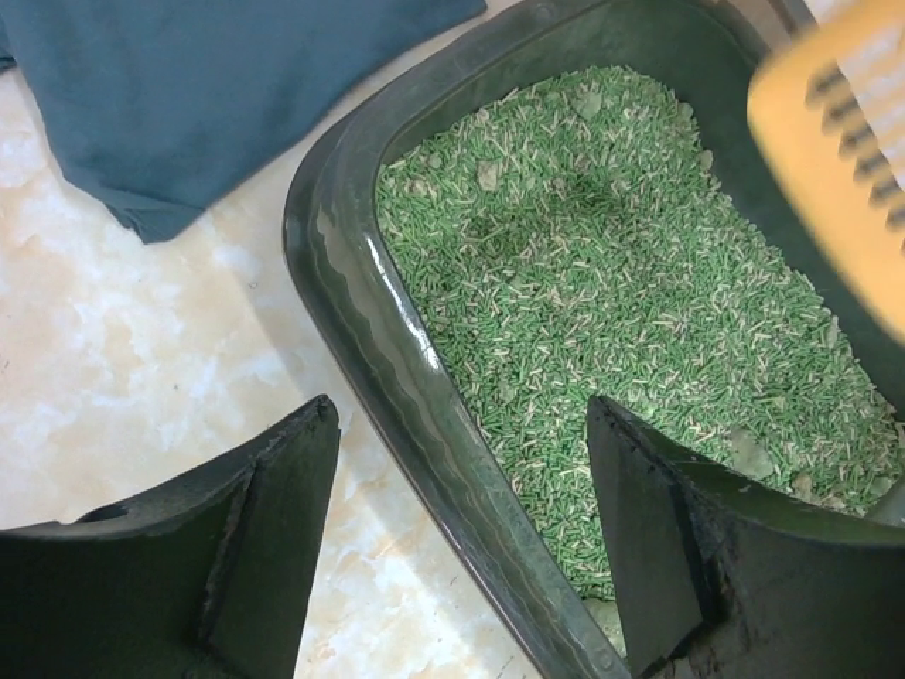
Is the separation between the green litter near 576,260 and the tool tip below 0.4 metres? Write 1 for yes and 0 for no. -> 1
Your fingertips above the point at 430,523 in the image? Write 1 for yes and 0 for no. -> 1
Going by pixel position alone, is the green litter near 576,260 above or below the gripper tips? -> above
